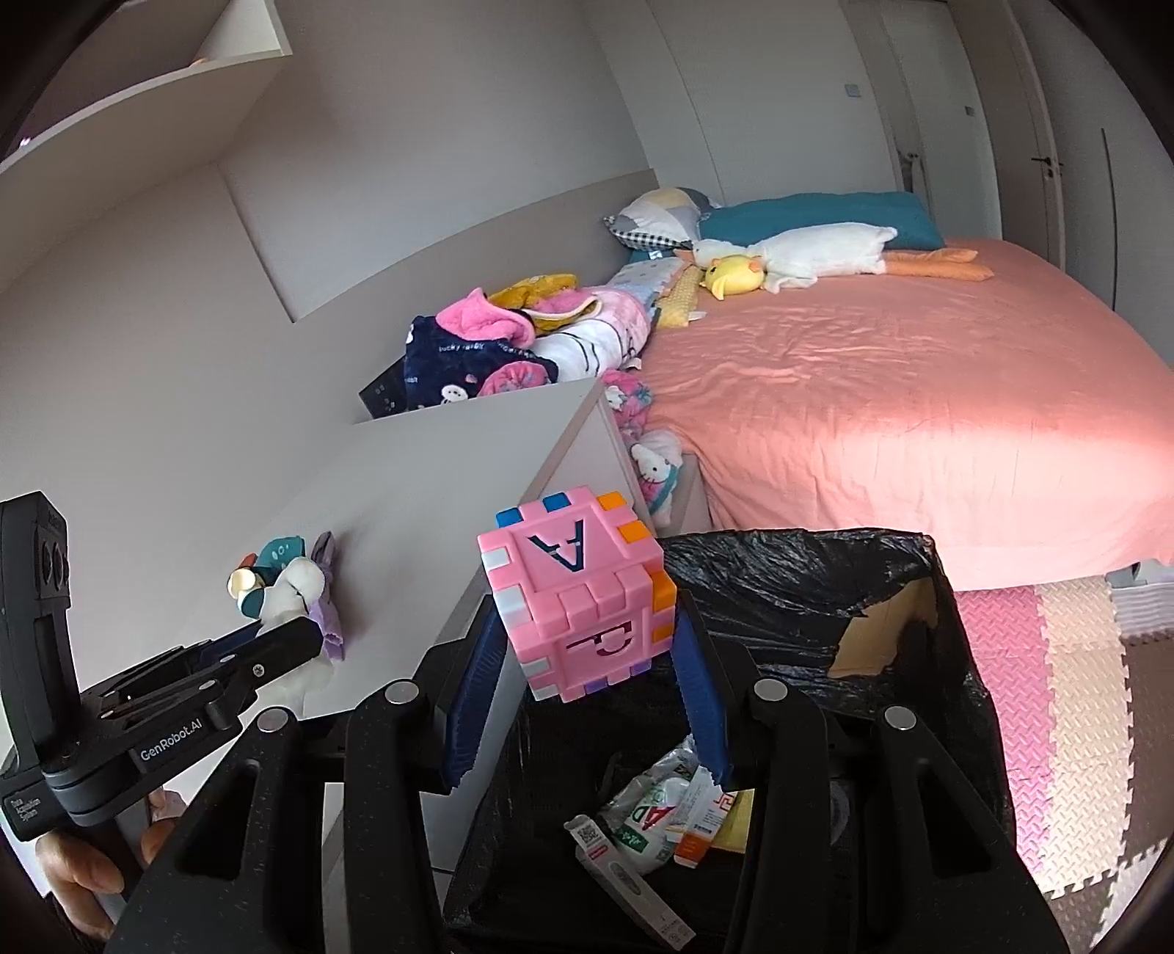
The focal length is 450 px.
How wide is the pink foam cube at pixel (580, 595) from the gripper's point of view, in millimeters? Roughly 39 millimeters
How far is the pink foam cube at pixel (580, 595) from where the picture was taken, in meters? Roughly 0.097 meters
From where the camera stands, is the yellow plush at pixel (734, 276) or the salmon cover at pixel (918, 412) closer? The salmon cover
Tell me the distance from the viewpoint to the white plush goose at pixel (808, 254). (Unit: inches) Roughly 47.5 inches
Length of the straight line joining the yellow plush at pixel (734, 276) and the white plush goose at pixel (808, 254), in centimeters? Roughly 27.8 centimeters
